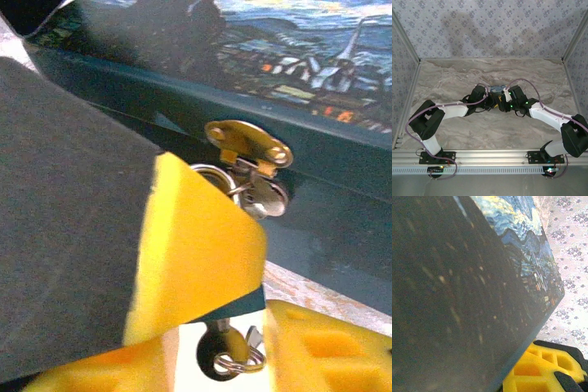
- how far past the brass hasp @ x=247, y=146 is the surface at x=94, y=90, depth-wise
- About 0.9 inches.
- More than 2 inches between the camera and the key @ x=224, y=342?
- Yes.
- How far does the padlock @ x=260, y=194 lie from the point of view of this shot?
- About 3.8 inches.
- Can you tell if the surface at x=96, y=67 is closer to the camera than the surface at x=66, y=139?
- No.
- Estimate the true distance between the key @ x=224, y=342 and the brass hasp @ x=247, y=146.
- About 2.1 inches.
